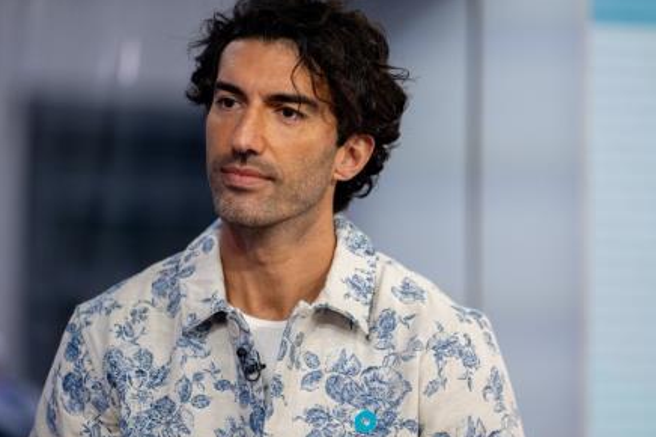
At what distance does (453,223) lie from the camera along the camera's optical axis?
773 cm

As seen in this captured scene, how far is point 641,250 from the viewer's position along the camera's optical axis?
635cm

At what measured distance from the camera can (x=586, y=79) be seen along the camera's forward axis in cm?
637

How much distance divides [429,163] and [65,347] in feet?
12.1

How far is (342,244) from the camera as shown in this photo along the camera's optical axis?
428 cm

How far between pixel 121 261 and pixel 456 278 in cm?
97

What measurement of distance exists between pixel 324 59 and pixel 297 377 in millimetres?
503

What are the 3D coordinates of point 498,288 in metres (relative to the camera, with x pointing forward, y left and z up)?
(7.36, -0.46, -0.19)

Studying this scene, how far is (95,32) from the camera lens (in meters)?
7.39

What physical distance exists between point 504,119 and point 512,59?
0.18 meters

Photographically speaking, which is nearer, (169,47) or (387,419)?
(387,419)

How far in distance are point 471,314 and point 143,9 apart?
11.2ft

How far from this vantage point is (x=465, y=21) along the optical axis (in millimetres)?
7764

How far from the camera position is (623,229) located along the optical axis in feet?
21.0

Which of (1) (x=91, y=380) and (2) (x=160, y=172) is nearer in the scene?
(1) (x=91, y=380)

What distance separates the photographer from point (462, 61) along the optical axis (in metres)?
7.77

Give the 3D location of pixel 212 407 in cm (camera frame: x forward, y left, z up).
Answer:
(401, 17, -28)

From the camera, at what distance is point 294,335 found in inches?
159

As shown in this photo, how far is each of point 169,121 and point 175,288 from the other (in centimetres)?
322

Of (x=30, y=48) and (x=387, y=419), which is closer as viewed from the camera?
(x=387, y=419)

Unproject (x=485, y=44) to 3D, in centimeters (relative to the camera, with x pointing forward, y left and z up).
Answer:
(763, -44, 48)
